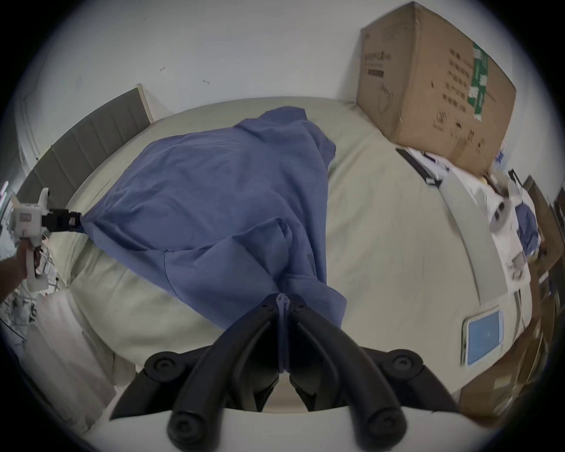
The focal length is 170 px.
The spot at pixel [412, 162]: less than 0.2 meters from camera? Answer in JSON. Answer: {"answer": false}
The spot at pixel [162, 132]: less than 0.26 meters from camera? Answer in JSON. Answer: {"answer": false}
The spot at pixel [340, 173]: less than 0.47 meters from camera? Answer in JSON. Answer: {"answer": true}
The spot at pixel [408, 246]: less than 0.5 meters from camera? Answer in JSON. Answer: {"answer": true}
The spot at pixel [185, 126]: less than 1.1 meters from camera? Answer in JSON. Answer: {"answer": true}
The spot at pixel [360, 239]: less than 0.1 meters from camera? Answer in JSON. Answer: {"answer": false}
